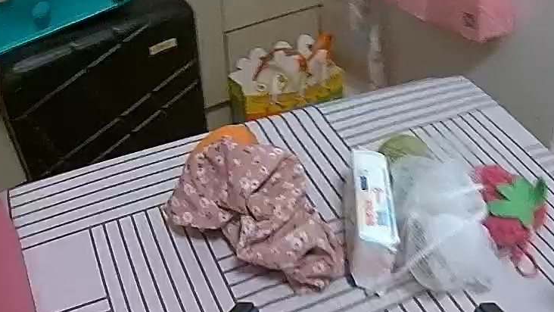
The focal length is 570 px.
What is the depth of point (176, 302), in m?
0.312
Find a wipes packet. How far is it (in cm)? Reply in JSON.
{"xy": [372, 219], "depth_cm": 31.4}
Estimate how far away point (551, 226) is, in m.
0.382
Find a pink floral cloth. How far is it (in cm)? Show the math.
Position in the image: (264, 208)
Edge pixels: (239, 260), (294, 154)
Size in the image = √((294 − 239)² + (260 − 154)²) = 119 px
Actual size ≈ 6.9 cm
Depth = focal length × actual size / size in the image = 570 × 6.9 / 119 = 33.1 cm
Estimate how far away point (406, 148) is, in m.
0.372
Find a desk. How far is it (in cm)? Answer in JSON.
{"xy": [173, 260], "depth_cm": 33.4}
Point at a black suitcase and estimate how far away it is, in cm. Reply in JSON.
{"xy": [105, 78], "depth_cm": 81.5}
